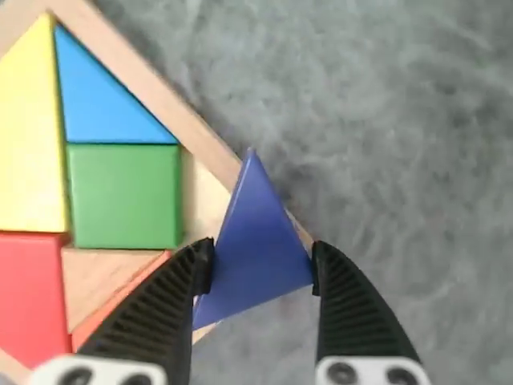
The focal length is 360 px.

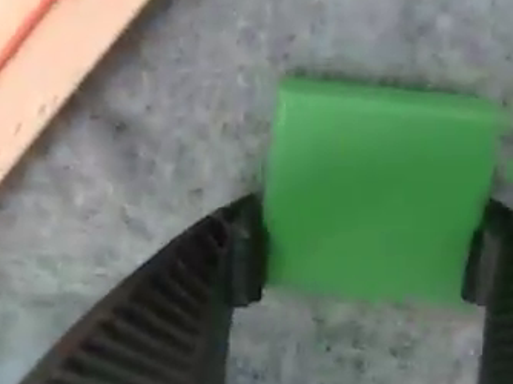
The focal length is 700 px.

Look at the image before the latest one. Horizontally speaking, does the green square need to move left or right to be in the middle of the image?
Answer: right
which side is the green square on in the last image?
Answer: right
